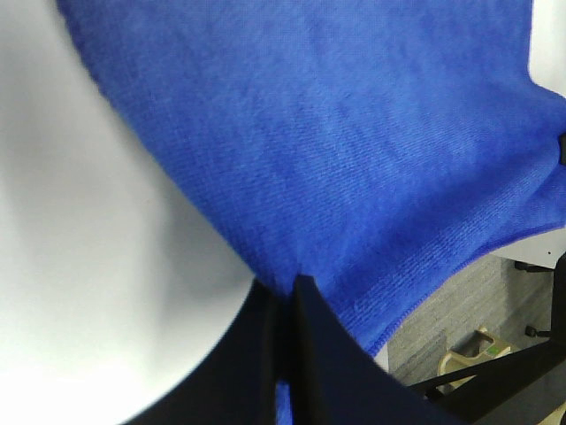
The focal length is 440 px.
At which pixel can you see the towel, and how far away, in metres? It may not be in the frame, in which case answer skip.
(336, 134), 0.18 meters
